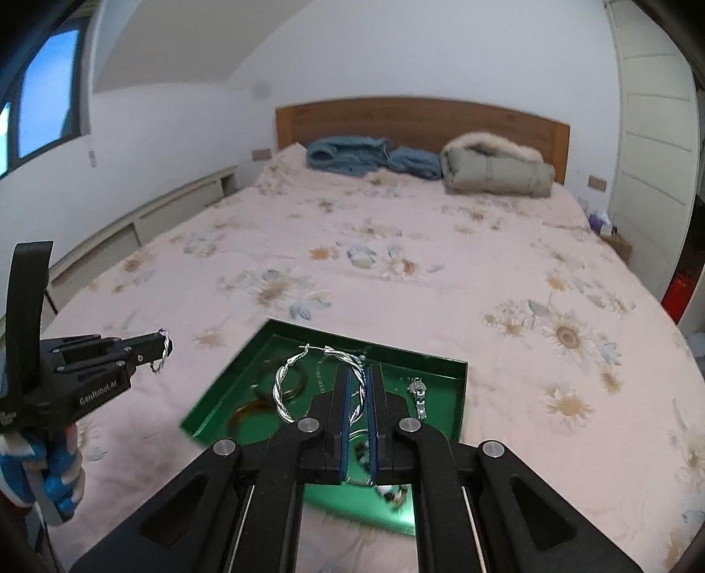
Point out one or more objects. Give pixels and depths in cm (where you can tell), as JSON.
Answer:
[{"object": "small silver watch", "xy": [419, 392], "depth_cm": 31.7}, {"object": "brown bangle", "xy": [287, 384]}]

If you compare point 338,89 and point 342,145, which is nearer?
point 342,145

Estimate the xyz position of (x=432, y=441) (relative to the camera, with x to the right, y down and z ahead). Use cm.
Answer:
(2.1, 4.1, 6.9)

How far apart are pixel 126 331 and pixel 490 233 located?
3.264ft

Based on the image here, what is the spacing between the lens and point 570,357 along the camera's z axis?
0.337 metres

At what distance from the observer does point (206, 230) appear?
0.850 meters

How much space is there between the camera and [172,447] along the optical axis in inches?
9.83

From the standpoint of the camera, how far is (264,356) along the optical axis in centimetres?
38.7

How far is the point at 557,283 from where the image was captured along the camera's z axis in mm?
512

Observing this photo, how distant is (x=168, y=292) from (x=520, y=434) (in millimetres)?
736

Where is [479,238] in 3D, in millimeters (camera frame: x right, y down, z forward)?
(344, -178, 708)

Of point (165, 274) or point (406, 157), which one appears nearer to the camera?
point (165, 274)

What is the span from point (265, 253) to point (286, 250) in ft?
0.187

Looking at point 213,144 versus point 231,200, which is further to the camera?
point 213,144

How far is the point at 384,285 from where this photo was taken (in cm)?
52.5

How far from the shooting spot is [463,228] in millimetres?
771

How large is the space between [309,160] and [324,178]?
0.454 feet

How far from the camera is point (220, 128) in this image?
1497 mm
